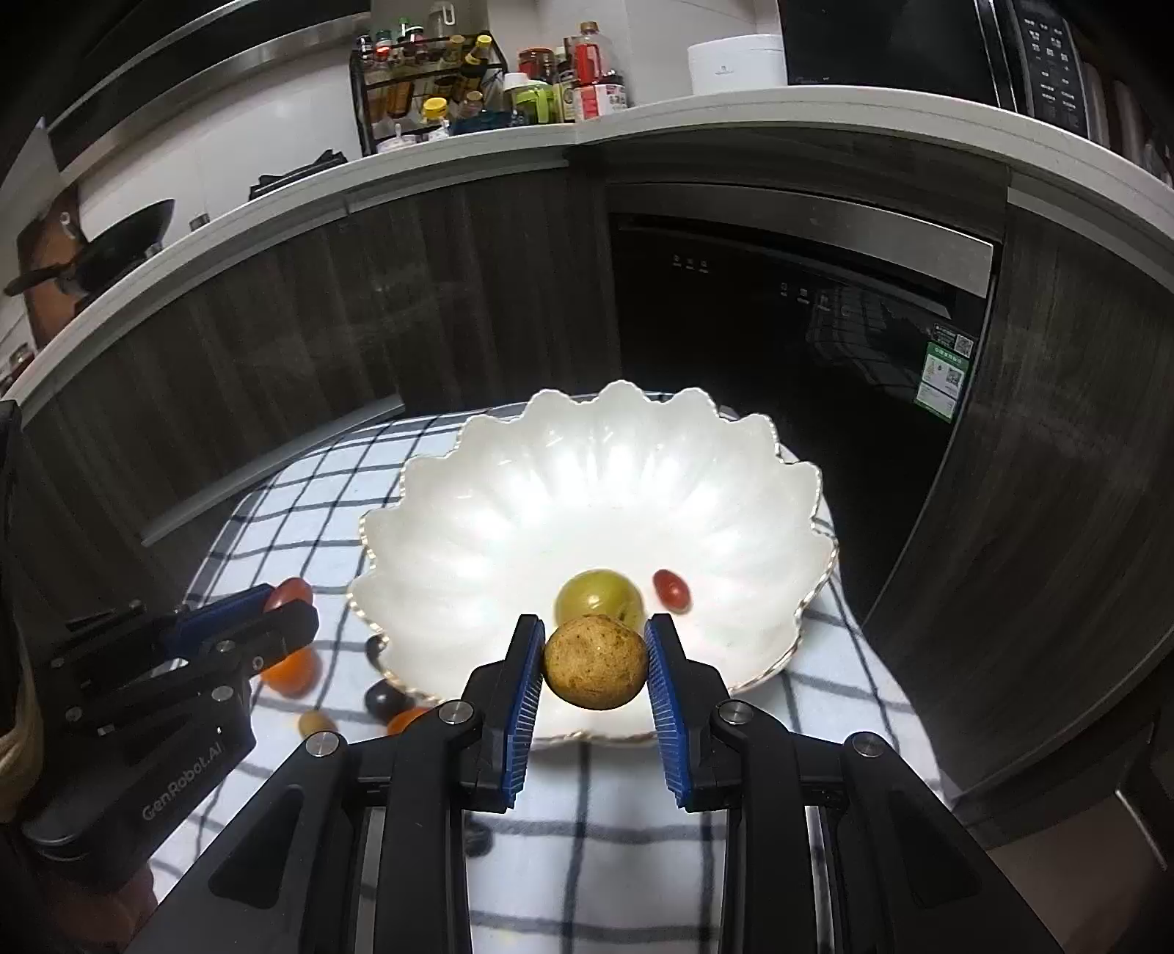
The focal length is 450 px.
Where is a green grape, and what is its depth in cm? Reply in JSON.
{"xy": [599, 593], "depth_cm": 22.6}
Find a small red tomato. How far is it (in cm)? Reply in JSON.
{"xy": [672, 589], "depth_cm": 25.9}
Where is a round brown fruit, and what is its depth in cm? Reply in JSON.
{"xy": [596, 663], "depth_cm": 10.0}
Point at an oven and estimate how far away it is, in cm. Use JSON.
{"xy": [793, 309], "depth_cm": 43.6}
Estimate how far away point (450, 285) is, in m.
0.623
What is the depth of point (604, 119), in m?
0.473
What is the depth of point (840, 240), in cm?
33.4
